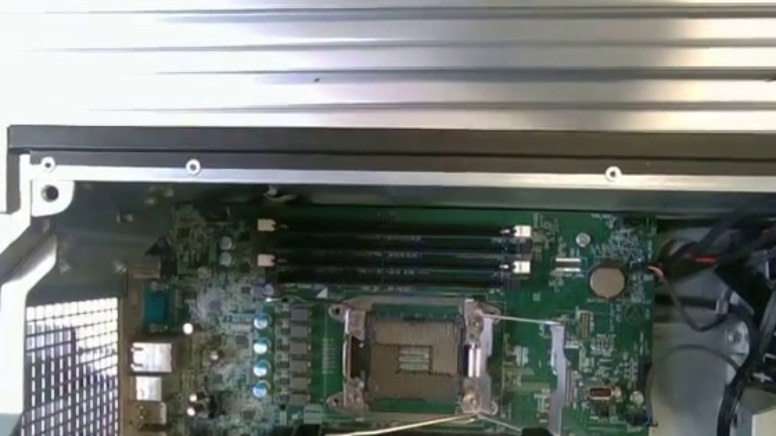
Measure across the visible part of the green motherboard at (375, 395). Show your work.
Real span: about 28.6 cm
Edge pixels: (165, 390), (644, 402)
Span in pixels = sqrt((644 - 165)^2 + (402 - 390)^2) = 479 px
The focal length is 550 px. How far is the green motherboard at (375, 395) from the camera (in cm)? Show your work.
Distance from the camera = focal length * real span / span in pixels = 550 * 28.6 / 479 = 32.8 cm
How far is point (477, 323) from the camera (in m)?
0.32
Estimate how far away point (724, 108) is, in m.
0.34
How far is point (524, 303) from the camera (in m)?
0.33
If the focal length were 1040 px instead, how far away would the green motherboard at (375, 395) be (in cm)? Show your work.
Distance from the camera = focal length * real span / span in pixels = 1040 * 28.6 / 479 = 62.1 cm
